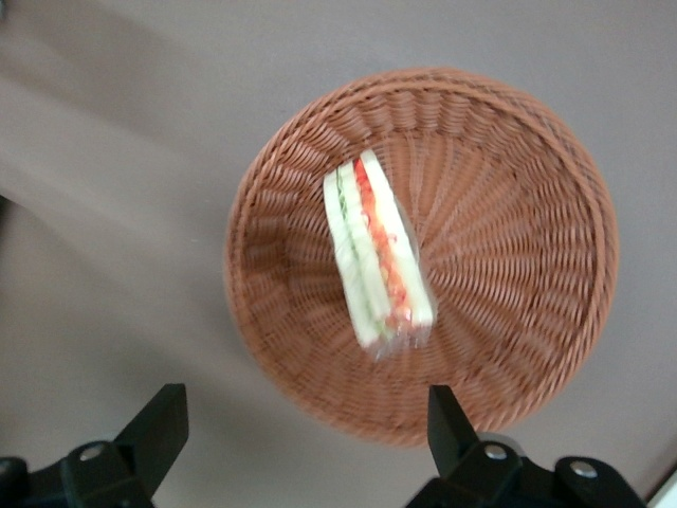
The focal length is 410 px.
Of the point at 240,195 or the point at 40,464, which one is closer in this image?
the point at 240,195

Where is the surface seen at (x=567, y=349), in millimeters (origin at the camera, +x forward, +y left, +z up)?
(312, -173, -69)

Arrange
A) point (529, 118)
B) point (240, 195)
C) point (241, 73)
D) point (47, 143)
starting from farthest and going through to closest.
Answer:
point (47, 143) > point (241, 73) > point (240, 195) > point (529, 118)

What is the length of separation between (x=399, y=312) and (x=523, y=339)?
0.517 feet

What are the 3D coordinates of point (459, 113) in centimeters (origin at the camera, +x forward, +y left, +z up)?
(30.1, -8.7, 10.7)

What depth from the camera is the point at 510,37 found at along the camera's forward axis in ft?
1.049

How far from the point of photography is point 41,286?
39.1 centimetres

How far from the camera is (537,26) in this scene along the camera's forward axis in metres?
0.317

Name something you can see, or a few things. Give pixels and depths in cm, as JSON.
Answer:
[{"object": "basket", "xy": [508, 349], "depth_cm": 34.6}, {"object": "sandwich", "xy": [376, 254], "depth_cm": 26.7}]

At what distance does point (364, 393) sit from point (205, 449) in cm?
18.2

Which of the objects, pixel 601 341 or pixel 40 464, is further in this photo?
pixel 40 464

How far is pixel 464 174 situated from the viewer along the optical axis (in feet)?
1.085

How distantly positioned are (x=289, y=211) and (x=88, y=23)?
229 mm

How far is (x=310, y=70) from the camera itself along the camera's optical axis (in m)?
0.335

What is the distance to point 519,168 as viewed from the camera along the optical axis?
320 millimetres

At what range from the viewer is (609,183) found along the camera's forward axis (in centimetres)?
33.5

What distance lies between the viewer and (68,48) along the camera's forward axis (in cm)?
34.6

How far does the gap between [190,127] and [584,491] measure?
1.179 ft
